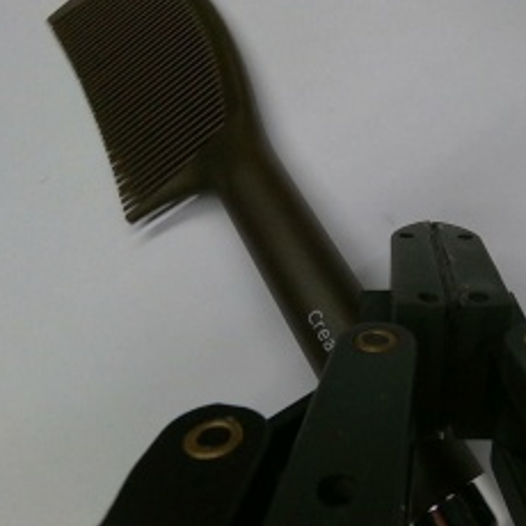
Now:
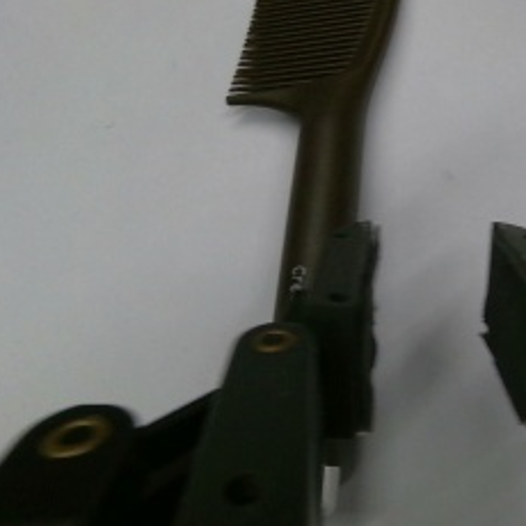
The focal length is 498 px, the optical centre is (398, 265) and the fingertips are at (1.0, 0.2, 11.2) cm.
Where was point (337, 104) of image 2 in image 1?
[241, 148]
